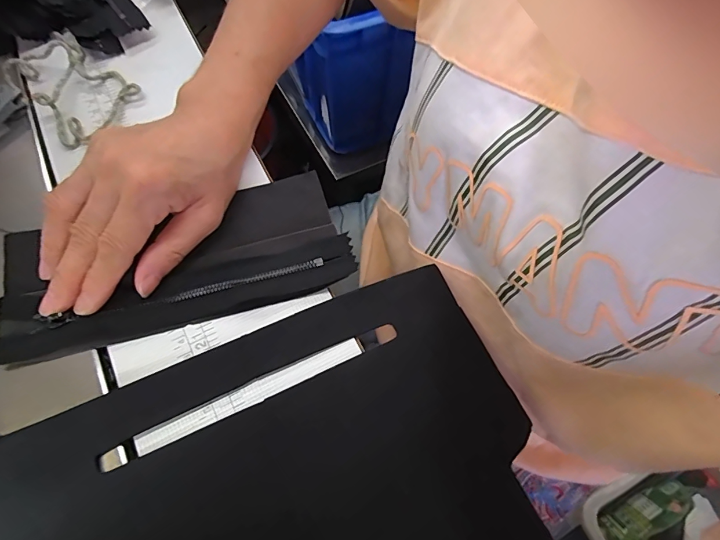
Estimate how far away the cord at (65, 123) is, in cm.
28.6
